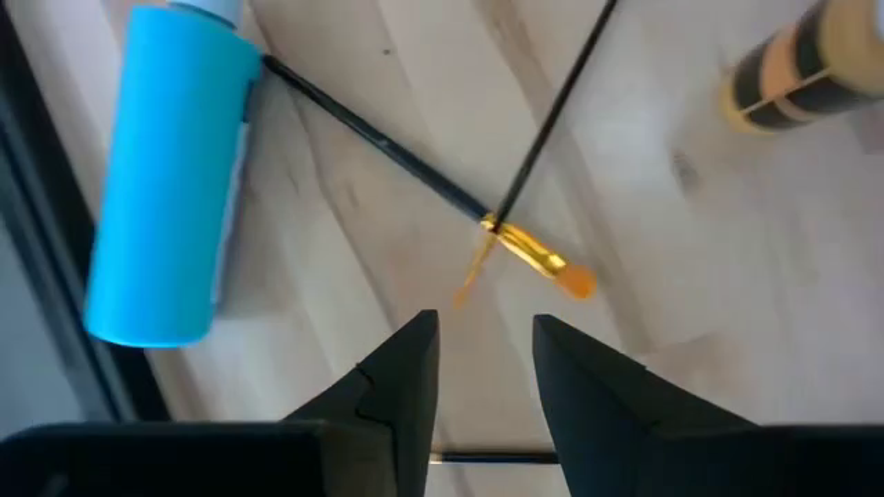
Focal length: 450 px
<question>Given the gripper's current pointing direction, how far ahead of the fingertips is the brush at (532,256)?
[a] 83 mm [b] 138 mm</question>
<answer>[a] 83 mm</answer>
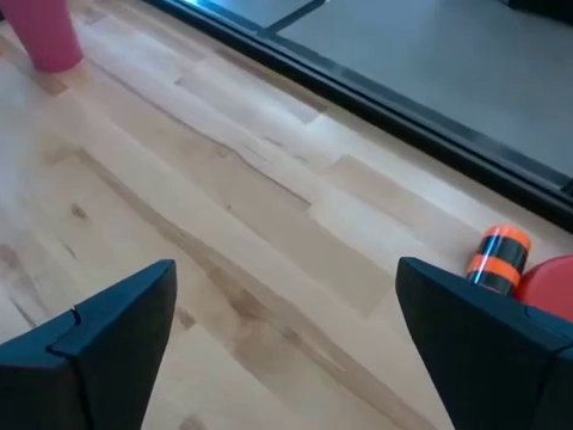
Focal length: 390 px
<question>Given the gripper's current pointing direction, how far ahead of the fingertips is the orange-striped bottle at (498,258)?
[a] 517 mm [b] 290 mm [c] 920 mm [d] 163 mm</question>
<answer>[d] 163 mm</answer>
